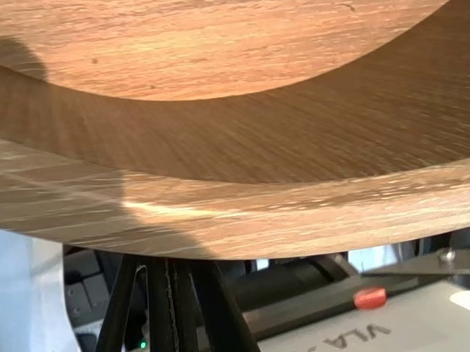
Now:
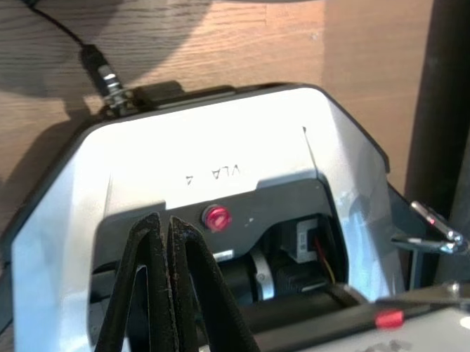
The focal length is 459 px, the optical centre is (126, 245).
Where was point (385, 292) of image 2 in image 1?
[388, 260]
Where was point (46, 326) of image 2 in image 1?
[24, 312]
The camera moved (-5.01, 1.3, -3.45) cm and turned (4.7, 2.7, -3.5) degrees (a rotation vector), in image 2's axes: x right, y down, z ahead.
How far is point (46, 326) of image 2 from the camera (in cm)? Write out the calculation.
Same point in image 1: (24, 312)
Lens distortion: small
With the camera's turn undone = (24, 312) rotated by (-4.7, -2.7, 3.5) degrees = (-6, 345)
Shift in x = -6 − 46 = -52 px
Pixels from centre = -6 − 126 = -132 px
Depth = (focal length × move right − pixels from centre × move ahead) / shift = (459 × (-5.01) − (-132) × (-3.45)) / (-52) = (-2299.59 − 455.4) / (-52) = -2754.99 / (-52) = 53.0 cm
